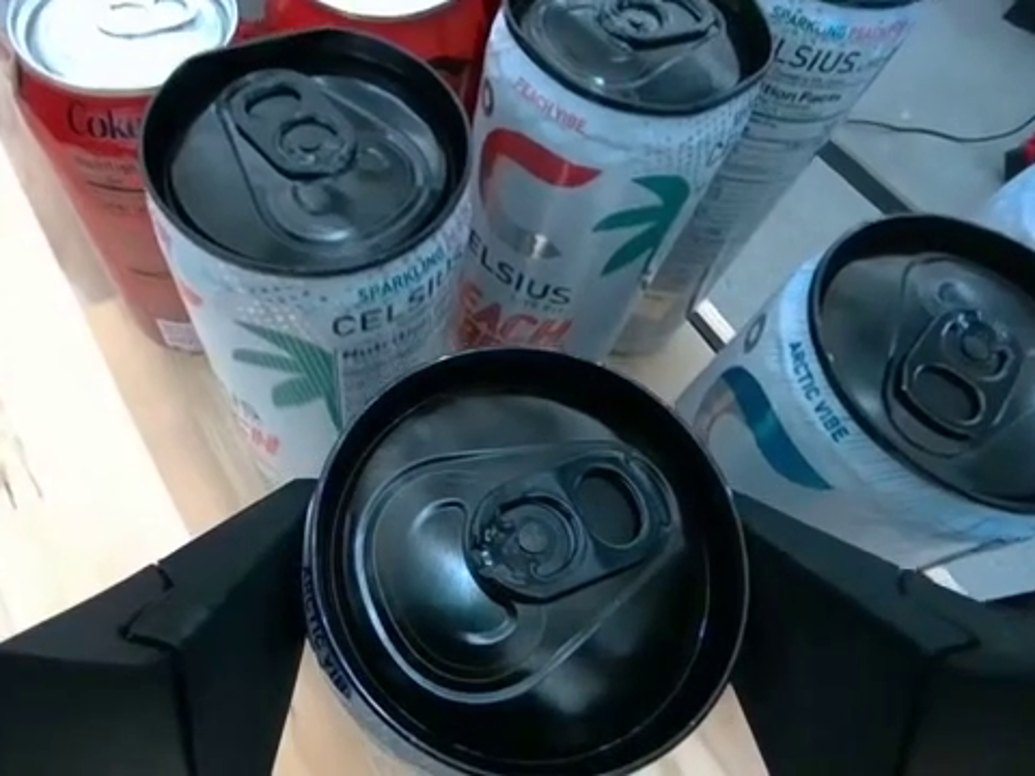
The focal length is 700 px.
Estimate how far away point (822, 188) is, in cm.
163.6
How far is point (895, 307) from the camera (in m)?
0.12
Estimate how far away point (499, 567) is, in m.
0.09
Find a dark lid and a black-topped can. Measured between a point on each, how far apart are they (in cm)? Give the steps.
Dark lid: at (967, 343), depth ≈ 11.2 cm
Black-topped can: at (527, 589), depth ≈ 8.7 cm
Difference across the image ≈ 8.1 cm
Depth difference = 11.2 - 8.7 = 2.5 cm
Distance = √(difference across the image² + depth difference²) = √(8.1² + 2.5²) = 8.5 cm
